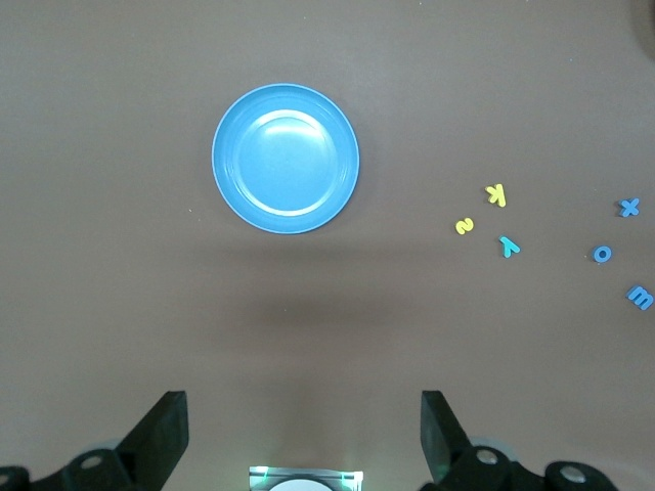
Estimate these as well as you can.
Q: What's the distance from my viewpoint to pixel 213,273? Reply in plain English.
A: Seen from the camera, pixel 213,273 lies at a depth of 59.1 centimeters.
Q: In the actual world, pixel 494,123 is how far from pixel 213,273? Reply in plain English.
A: The real-world distance between pixel 494,123 and pixel 213,273 is approximately 45.5 centimeters.
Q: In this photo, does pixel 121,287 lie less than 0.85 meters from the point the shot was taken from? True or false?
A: true
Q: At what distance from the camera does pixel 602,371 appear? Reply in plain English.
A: The estimated depth of pixel 602,371 from the camera is 62.6 centimeters.
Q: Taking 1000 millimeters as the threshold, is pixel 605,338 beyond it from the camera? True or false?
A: false
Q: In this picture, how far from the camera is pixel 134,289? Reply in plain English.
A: Along the camera's viewing axis, pixel 134,289 is 59.7 centimeters out.
